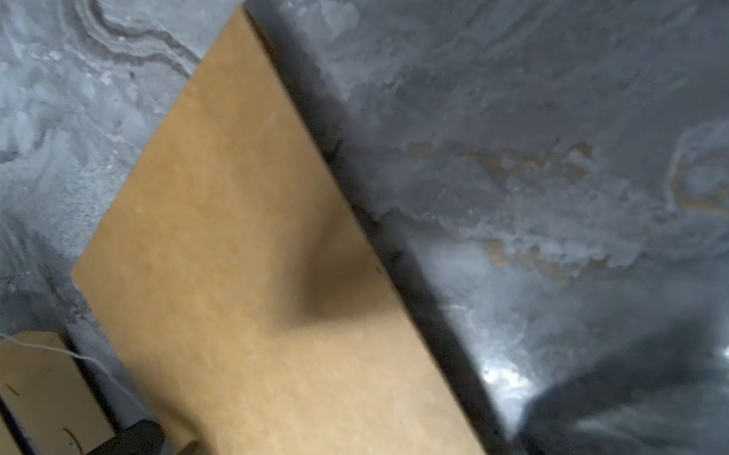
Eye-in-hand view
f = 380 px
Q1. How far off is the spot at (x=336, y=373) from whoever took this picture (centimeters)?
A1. 11.4 cm

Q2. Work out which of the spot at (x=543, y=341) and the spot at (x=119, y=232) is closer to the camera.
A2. the spot at (x=543, y=341)

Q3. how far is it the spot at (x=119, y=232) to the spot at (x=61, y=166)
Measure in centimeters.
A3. 5.3 cm

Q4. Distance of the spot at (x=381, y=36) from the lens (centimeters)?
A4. 9.0 cm

